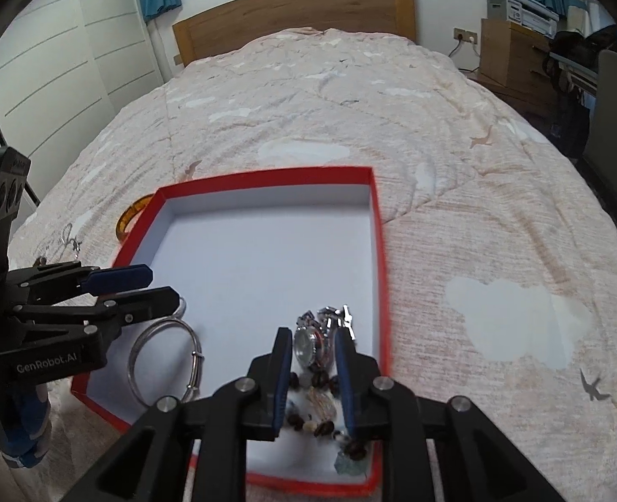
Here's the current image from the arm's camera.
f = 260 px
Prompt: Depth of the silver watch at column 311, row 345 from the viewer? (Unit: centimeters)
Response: about 13.3cm

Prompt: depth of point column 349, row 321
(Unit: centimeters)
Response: about 14.8cm

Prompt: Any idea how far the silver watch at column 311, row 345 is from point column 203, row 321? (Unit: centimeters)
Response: about 8.4cm

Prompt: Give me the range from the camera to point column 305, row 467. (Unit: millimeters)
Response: about 101mm

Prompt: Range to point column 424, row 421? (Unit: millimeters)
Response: about 60mm

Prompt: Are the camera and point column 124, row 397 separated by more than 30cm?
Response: no

